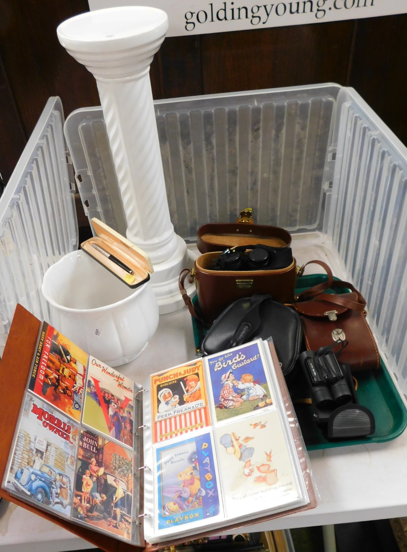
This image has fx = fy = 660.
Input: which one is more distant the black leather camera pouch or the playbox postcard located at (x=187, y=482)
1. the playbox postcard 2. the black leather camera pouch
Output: 2
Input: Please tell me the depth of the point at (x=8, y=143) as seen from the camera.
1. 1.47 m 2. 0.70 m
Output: 1
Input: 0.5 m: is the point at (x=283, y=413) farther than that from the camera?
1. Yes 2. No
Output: 1
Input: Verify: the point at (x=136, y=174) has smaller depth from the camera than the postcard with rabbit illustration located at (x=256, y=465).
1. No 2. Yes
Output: 1
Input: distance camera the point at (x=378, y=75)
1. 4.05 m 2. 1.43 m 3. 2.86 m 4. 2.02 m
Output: 2
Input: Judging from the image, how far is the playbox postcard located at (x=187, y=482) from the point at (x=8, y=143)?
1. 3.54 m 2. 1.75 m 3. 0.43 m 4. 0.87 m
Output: 4
